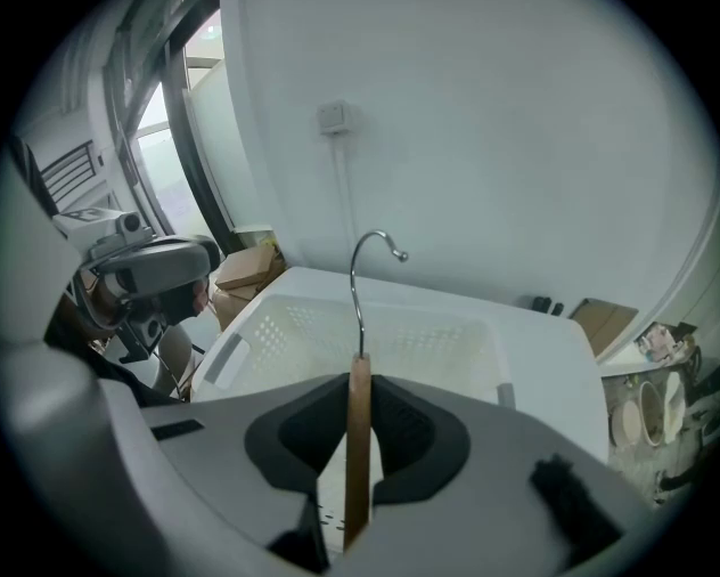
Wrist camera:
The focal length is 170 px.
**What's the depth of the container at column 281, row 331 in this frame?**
30.6 cm

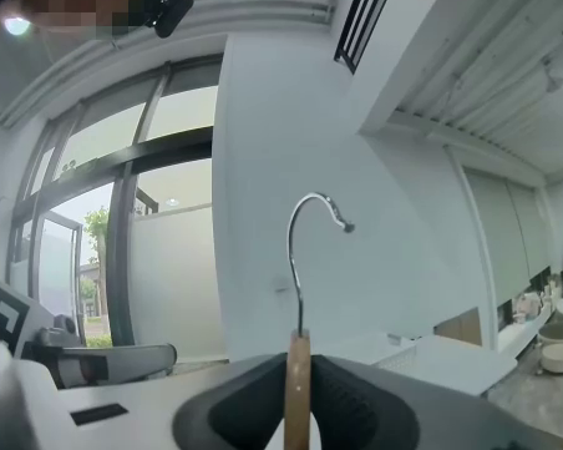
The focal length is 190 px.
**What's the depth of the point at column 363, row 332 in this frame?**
98.2 cm

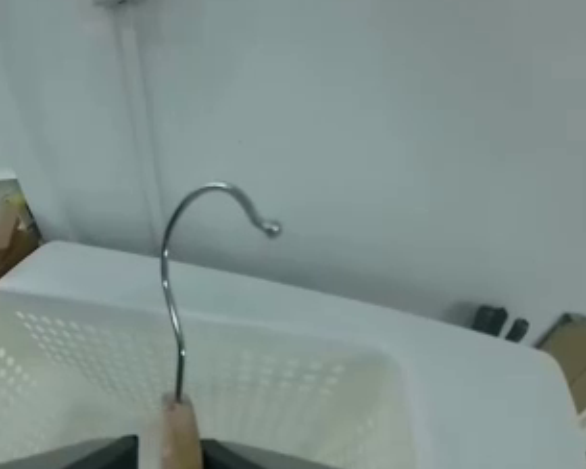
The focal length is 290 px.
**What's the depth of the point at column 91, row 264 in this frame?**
50.2 cm

